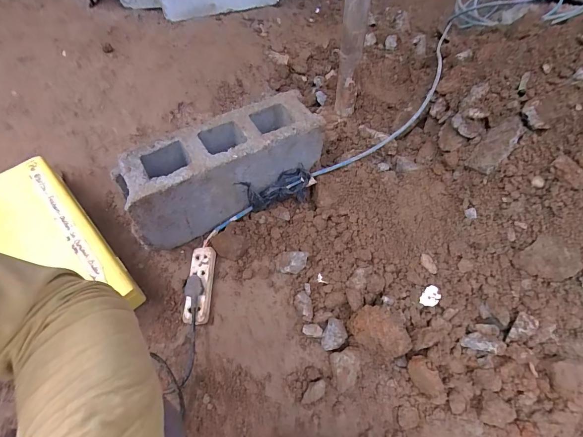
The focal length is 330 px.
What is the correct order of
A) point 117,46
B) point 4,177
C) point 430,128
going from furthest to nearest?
point 117,46
point 430,128
point 4,177

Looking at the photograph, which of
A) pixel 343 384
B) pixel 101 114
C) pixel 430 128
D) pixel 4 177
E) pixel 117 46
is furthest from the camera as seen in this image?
pixel 117 46

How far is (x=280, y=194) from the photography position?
2.253 feet

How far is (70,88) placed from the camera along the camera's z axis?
93.9 centimetres

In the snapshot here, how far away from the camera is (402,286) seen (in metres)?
0.606

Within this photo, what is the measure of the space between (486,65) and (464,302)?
483 mm

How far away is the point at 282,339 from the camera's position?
0.595 meters

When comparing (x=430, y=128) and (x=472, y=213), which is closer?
(x=472, y=213)

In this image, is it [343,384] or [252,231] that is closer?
[343,384]

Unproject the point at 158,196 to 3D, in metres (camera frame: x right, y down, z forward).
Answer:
(-0.221, -0.037, 0.552)

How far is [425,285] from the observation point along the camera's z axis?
596 millimetres

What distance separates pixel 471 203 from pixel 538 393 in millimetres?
322

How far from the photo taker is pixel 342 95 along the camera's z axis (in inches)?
30.21

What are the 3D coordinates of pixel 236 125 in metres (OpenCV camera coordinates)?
(-0.104, -0.178, 0.631)

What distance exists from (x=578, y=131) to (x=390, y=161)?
33.7 centimetres

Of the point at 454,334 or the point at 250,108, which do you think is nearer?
the point at 454,334

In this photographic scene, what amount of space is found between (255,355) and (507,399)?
41.6 centimetres

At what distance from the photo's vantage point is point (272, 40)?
108.3cm

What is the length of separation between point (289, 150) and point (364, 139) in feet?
0.717

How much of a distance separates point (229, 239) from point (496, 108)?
583mm

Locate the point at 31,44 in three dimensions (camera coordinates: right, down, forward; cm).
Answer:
(-81.8, -54.9, 104.0)

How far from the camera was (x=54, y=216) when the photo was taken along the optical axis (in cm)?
63.2

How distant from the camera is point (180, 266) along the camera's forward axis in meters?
0.685
